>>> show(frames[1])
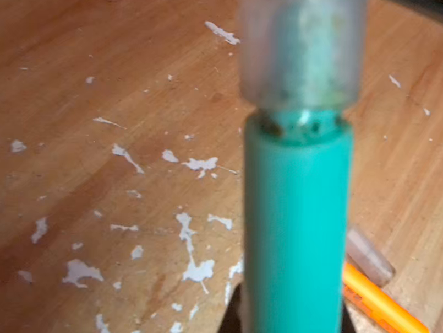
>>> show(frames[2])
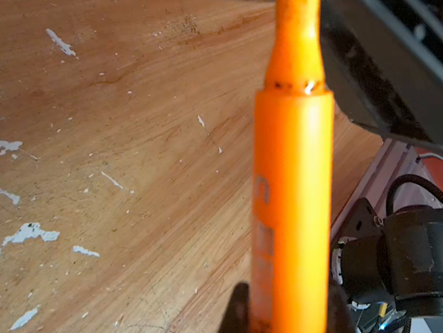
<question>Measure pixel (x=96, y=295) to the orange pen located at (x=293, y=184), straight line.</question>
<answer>0.259 meters</answer>
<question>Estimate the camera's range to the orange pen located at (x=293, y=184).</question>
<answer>0.066 meters</answer>
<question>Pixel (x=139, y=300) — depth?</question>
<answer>0.310 meters</answer>
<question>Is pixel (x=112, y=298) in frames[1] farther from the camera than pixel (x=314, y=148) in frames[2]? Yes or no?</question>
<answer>Yes</answer>
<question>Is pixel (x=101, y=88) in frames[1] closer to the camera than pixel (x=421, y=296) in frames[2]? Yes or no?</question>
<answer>Yes</answer>
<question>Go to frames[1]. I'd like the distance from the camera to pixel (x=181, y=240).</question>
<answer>0.226 meters</answer>
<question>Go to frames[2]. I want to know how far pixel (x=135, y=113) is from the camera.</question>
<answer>0.345 meters</answer>
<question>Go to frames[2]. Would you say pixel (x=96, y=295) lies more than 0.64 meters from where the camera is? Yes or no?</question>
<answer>No</answer>
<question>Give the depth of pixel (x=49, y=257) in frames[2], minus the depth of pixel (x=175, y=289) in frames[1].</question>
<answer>0.064 meters</answer>
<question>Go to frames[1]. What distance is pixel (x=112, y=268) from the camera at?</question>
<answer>0.219 meters</answer>
